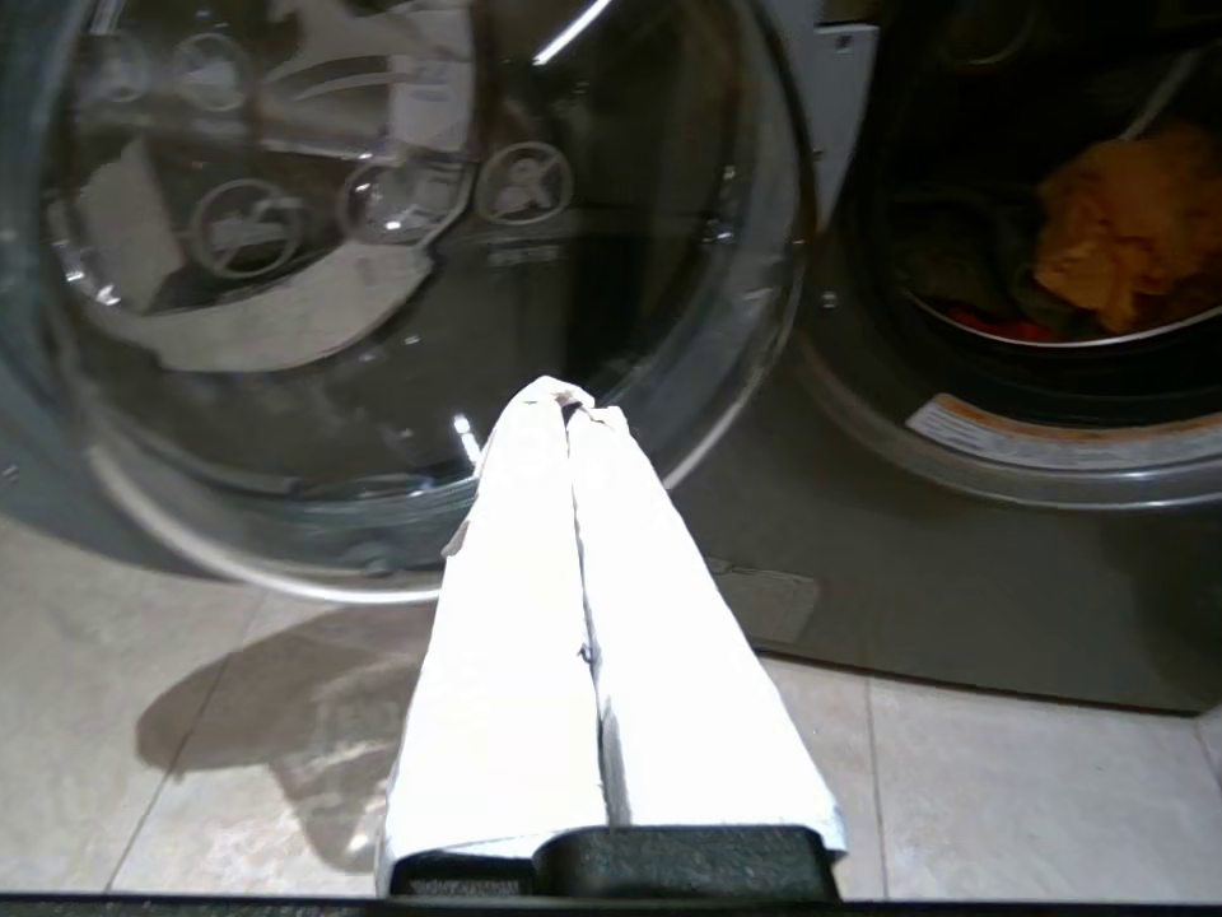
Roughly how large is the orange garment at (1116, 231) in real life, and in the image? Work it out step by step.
Real size ≈ 20.7 cm
Edge pixels: (1047, 288), (1213, 153)
Size in pixels = √((1213 − 1047)² + (288 − 153)²) = 214 px
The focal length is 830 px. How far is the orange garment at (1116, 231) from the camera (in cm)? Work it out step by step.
Distance = focal length × real size ÷ size in pixels = 830 × 20.7 ÷ 214 = 80.3 cm
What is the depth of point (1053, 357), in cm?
67.6
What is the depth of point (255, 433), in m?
0.456
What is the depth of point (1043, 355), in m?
0.680
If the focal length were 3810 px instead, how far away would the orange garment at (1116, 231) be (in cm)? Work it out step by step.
Distance = focal length × real size ÷ size in pixels = 3810 × 20.7 ÷ 214 = 368.5 cm
